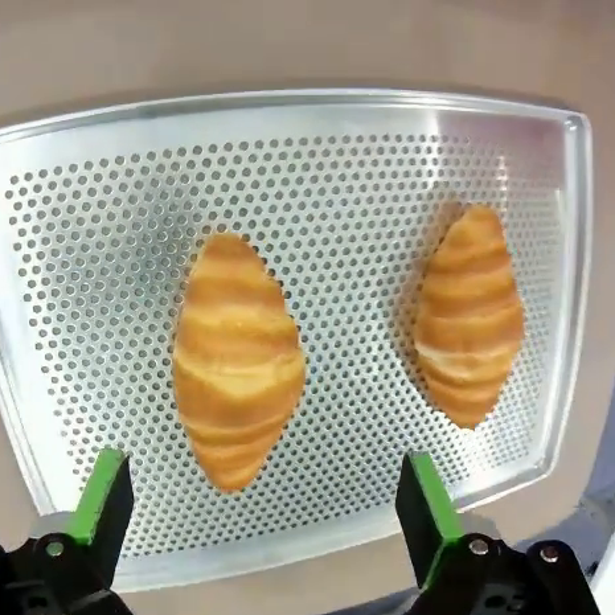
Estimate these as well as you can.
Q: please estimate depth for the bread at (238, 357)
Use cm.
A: about 22.3cm
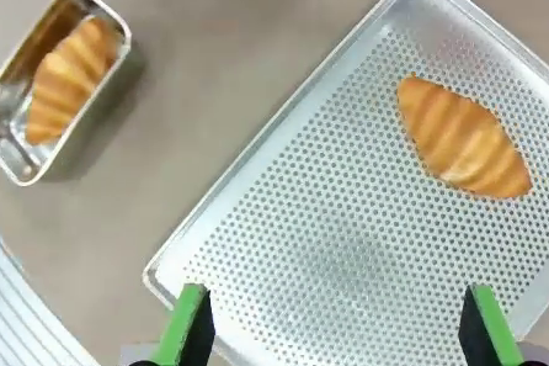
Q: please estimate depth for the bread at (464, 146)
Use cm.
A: about 35.6cm
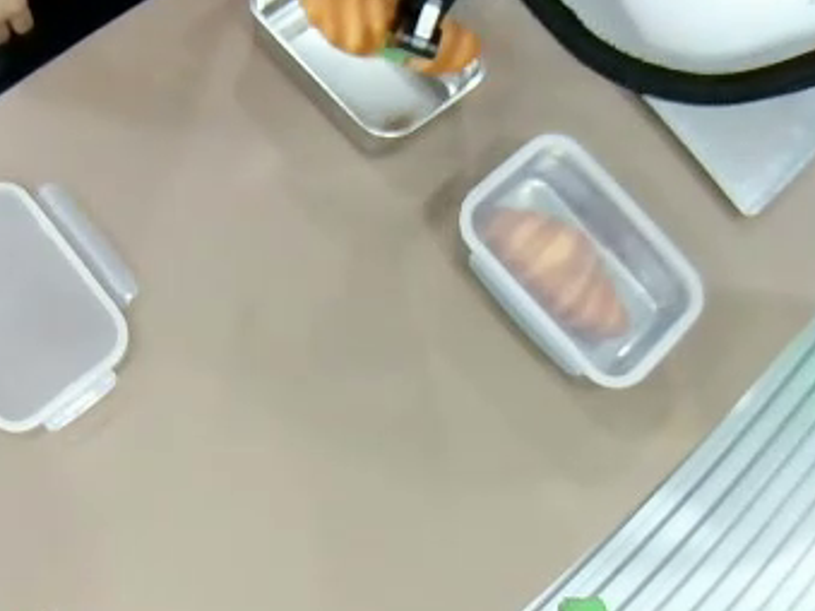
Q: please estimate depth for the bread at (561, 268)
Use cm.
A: about 65.6cm
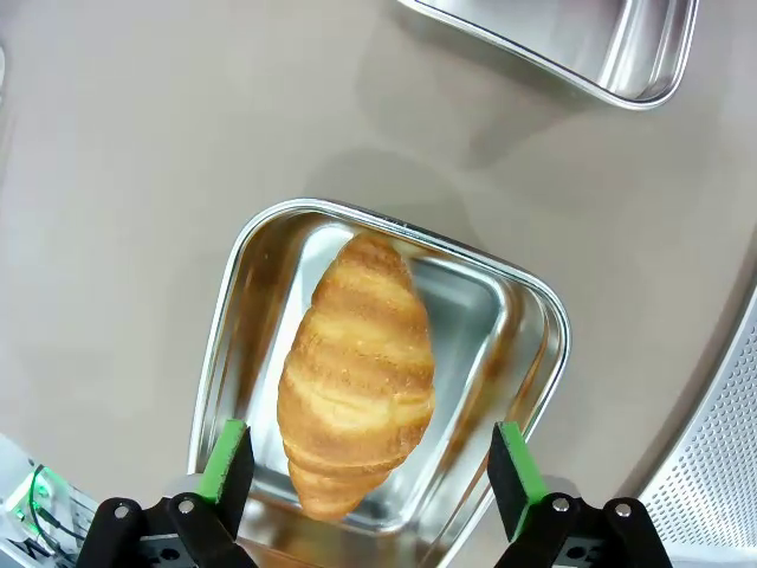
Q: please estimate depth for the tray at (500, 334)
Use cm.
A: about 19.5cm
